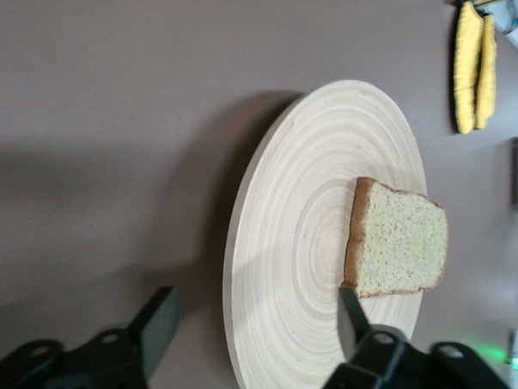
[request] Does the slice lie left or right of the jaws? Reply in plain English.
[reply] To center on the slice, the arm must translate right.
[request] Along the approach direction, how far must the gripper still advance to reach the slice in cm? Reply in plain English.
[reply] Only counting the approach direction, the slice is forward of the fingertip plane by 18.1 cm.
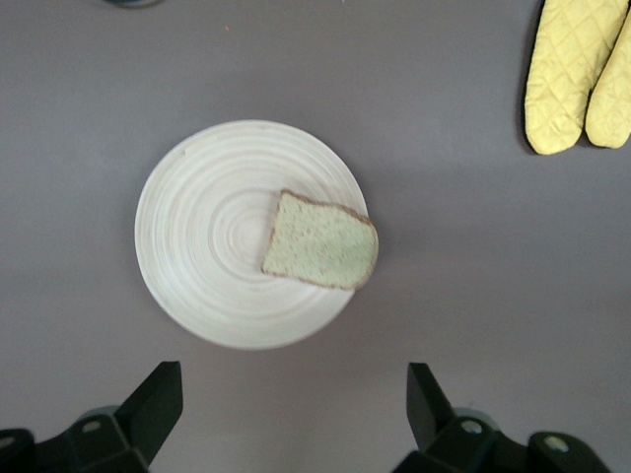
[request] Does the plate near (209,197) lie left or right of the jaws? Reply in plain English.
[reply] To center on the plate, the arm must translate left.
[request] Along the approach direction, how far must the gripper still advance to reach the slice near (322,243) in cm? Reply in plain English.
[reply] Only counting the approach direction, the slice near (322,243) is forward of the fingertip plane by 34.3 cm.
